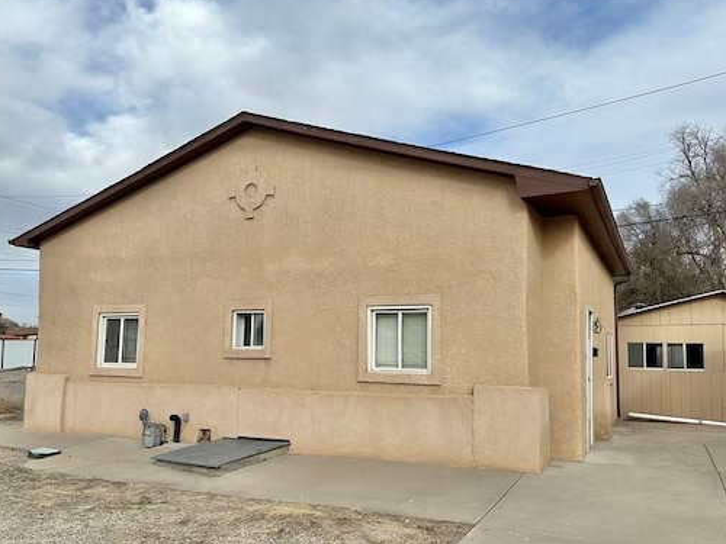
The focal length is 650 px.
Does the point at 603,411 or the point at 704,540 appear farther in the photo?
the point at 603,411

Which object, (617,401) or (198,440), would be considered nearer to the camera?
(198,440)

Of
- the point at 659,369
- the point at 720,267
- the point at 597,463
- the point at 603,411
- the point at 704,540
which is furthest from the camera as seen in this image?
the point at 720,267

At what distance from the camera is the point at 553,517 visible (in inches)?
255

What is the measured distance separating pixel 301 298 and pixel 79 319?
5.03 m

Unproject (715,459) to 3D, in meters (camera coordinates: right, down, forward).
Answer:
(5.39, 2.88, 10.16)

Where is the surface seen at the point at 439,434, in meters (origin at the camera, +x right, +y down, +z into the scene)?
(1.07, 2.29, 9.17)

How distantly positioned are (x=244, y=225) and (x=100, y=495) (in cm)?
516

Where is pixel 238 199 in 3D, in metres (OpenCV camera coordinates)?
(-2.15, -1.26, 11.24)

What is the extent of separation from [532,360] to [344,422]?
2888mm

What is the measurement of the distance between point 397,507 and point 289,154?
6.24 meters

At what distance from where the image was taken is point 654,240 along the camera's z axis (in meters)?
30.2

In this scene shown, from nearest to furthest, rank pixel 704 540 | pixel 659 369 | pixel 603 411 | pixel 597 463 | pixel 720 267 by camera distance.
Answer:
pixel 704 540 < pixel 597 463 < pixel 603 411 < pixel 659 369 < pixel 720 267

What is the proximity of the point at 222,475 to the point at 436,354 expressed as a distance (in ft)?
11.2

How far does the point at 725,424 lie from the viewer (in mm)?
16368

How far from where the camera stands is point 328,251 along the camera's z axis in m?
10.3

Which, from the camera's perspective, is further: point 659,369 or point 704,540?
point 659,369

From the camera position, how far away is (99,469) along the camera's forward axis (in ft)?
29.3

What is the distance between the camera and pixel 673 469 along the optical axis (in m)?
9.21

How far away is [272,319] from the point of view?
1065 cm

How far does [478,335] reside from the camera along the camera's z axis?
917 cm

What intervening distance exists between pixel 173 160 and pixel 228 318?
10.1 ft

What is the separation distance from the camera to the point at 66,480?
820cm
